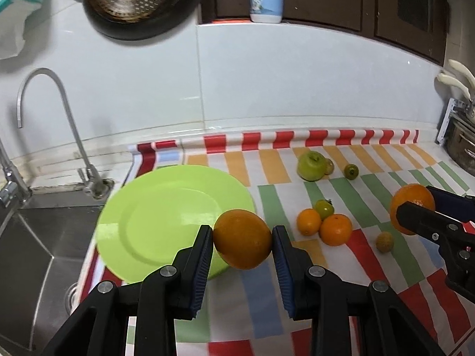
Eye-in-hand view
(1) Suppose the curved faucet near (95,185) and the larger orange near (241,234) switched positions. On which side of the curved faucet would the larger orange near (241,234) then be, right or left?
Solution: Left.
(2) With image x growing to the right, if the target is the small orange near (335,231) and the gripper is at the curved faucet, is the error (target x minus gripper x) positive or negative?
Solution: Positive.
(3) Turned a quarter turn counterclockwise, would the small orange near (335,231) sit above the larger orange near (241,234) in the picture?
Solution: Yes.
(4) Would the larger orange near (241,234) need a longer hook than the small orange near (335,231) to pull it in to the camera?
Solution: No.
